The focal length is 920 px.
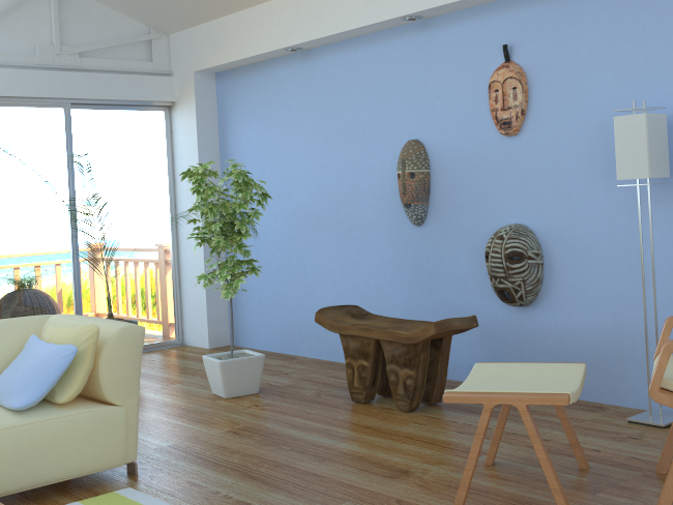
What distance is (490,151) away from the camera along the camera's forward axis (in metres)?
5.20

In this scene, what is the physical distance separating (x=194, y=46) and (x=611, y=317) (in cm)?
409

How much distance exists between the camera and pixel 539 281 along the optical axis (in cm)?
498

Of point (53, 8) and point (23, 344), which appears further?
point (53, 8)

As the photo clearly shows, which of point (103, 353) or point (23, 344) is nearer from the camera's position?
point (103, 353)

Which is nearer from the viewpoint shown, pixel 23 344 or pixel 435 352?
pixel 23 344

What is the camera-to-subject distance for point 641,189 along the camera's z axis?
4462 mm

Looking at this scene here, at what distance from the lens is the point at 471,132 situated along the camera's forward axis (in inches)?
208

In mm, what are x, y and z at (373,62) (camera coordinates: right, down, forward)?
(239, -1235, 5906)

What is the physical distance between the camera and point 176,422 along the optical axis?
4.95 m

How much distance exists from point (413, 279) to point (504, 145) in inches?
44.2

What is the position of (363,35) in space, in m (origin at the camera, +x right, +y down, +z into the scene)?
(0.18, -1.42, 5.95)

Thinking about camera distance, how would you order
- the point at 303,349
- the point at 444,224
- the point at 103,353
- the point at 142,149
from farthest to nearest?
the point at 142,149 > the point at 303,349 > the point at 444,224 > the point at 103,353

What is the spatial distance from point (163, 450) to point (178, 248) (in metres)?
3.41

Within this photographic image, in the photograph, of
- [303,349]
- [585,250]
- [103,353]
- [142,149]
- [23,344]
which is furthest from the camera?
[142,149]

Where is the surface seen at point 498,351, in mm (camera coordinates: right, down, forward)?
(932, 567, 5284)

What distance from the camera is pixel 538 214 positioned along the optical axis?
4.97 meters

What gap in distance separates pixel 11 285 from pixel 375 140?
2.89 metres

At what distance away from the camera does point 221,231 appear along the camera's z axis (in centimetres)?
540

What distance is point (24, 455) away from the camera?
364 centimetres

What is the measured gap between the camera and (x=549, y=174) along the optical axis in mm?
4889

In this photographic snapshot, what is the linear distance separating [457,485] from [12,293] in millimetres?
4284

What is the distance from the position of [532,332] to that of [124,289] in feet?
11.8
